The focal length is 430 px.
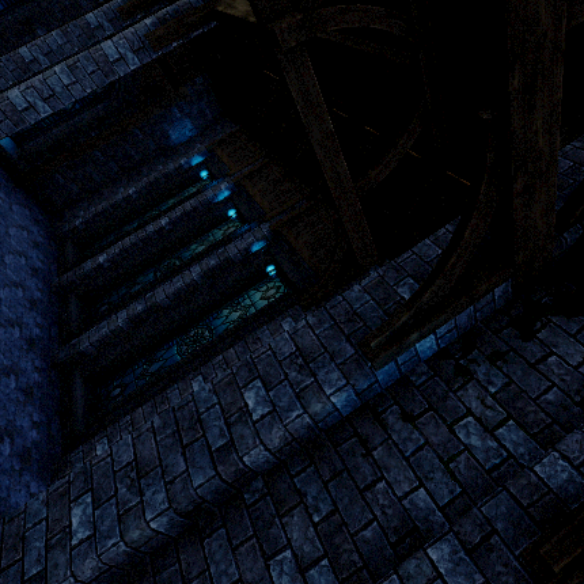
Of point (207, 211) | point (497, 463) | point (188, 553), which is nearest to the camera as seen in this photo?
point (497, 463)

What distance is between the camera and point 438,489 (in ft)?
9.08

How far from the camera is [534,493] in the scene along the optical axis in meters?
2.30

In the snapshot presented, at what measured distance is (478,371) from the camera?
314cm

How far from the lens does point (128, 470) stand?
3.46 metres

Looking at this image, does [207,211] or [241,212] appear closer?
[241,212]

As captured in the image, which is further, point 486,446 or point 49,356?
point 49,356

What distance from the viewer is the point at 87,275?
1248cm

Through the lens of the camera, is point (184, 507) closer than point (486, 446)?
No

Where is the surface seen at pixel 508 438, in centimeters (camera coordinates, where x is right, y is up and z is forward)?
(143, -95, 278)

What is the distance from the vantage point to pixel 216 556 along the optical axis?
3.08 meters

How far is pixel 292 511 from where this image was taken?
3.06 metres

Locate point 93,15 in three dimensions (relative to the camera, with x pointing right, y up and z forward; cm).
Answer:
(-447, 629, 1003)

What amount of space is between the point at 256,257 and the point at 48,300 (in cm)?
579

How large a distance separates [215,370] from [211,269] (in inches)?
116

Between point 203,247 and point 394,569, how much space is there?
405 inches

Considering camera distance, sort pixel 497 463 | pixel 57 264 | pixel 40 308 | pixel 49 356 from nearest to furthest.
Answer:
pixel 497 463, pixel 49 356, pixel 40 308, pixel 57 264

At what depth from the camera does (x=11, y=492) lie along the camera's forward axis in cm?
716

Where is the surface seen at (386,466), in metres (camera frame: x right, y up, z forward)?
(0.66, -1.19, 2.99)

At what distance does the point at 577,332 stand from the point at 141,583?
355cm

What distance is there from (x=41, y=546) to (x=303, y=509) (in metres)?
1.91

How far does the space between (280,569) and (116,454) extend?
1587 mm

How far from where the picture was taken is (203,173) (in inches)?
570
